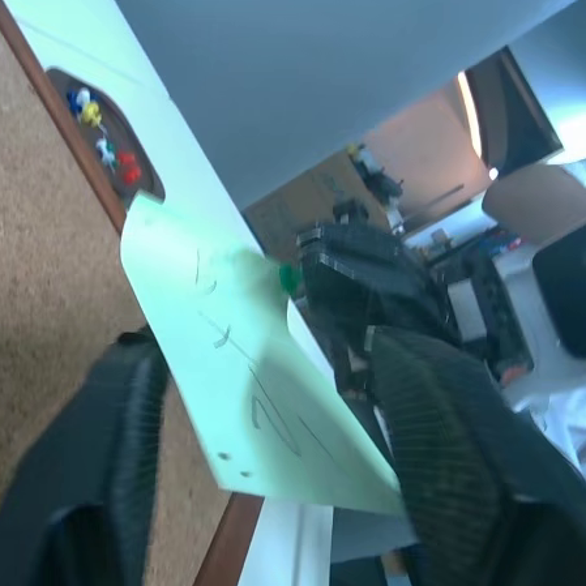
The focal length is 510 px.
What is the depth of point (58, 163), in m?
0.238
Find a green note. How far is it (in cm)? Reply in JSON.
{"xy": [278, 435], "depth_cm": 10.2}
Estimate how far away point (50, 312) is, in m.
0.176
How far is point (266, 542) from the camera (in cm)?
25.7
